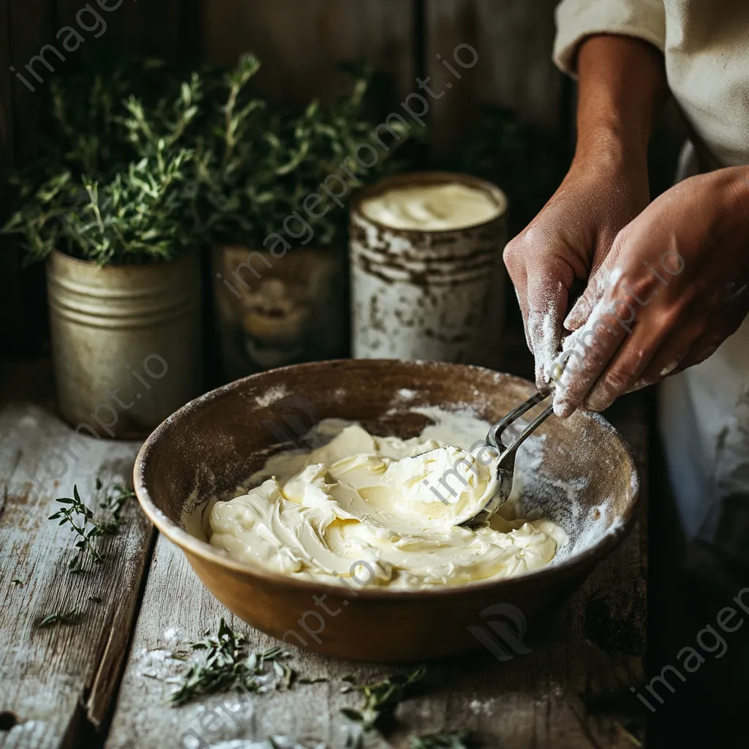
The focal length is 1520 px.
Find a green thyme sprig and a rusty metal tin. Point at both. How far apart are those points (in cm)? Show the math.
Green thyme sprig: pixel (232, 667), depth ≈ 84.2 cm
Rusty metal tin: pixel (428, 282), depth ≈ 107.9 cm
Offset in the image plane ≈ 25.6 cm
Depth offset = 107.9 - 84.2 = 23.7 cm
Distance = sqrt(offset in the image plane^2 + depth offset^2) = sqrt(25.6^2 + 23.7^2) = 34.9 cm
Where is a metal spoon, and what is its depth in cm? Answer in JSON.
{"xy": [507, 456], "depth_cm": 92.0}
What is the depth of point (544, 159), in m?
1.228
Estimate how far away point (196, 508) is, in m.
0.920
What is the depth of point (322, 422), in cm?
100.2
